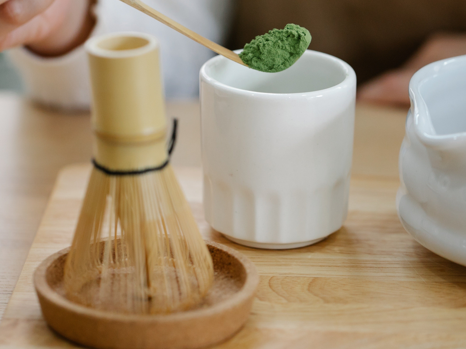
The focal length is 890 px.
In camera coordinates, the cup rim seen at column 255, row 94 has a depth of thirty-seven centimetres.
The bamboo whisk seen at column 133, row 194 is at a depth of thirty-four centimetres.
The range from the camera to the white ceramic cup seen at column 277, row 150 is thirty-eight centimetres.
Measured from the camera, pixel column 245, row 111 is thirty-eight centimetres away.
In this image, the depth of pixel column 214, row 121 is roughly thirty-nine centimetres.
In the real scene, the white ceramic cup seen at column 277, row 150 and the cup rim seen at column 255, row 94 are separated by three centimetres, point to point.
